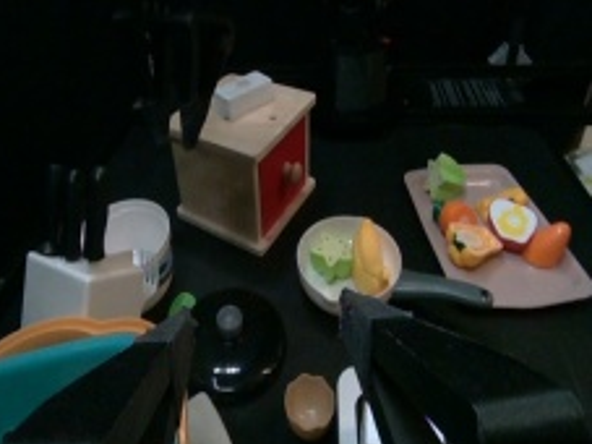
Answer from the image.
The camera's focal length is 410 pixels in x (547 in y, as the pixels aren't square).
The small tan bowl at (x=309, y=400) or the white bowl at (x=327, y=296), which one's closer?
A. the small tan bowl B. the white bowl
A
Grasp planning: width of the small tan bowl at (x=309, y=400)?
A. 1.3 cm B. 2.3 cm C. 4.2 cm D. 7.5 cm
C
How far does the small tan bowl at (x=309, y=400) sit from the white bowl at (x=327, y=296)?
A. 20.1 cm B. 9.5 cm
B
